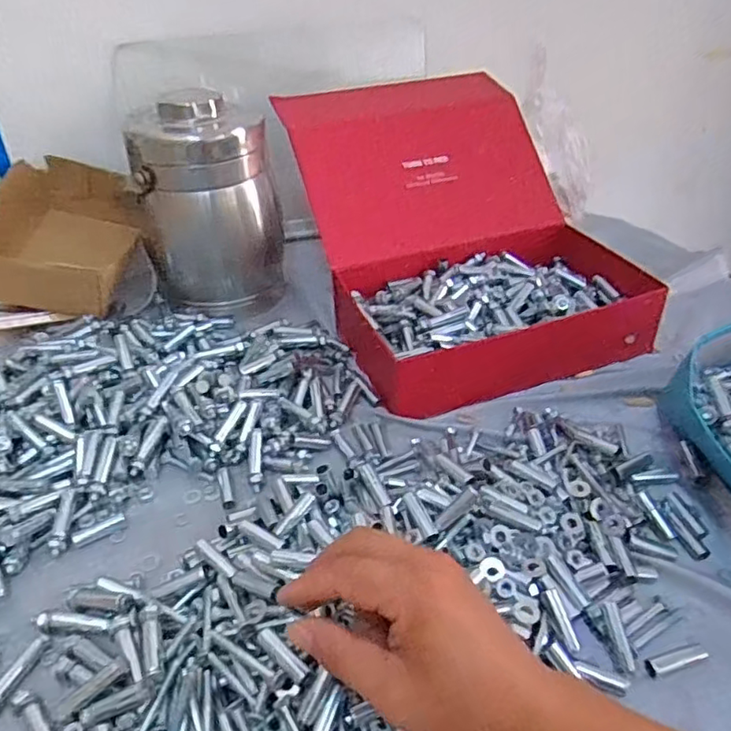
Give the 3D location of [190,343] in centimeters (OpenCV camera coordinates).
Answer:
(-18.8, -2.4, 65.4)

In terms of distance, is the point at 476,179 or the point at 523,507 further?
the point at 476,179

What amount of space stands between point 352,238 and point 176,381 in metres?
0.249

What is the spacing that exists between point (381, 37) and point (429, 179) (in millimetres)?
399

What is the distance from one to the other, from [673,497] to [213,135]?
55.0cm

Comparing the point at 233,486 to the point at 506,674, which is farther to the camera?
the point at 233,486

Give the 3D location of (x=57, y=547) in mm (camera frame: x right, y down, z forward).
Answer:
(-237, 140, 471)

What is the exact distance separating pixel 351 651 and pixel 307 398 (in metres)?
0.306

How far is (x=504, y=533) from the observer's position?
0.439 metres

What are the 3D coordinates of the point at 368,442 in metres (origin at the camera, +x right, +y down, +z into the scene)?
(0.002, 0.069, 0.547)

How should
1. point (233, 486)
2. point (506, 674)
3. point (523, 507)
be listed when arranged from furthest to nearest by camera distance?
point (233, 486), point (523, 507), point (506, 674)

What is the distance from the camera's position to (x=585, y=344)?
0.637m

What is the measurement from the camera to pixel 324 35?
972mm

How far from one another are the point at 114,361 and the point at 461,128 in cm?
48.2

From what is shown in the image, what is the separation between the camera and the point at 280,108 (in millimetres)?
691

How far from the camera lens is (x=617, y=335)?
625 millimetres

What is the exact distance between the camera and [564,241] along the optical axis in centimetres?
70.7

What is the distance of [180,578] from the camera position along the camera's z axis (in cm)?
44.2

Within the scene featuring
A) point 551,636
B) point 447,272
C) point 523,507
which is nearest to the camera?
point 551,636

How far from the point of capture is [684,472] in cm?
51.4

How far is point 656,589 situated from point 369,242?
44.0cm

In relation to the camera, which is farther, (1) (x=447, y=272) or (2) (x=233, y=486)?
(1) (x=447, y=272)

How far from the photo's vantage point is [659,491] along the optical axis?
1.643 ft
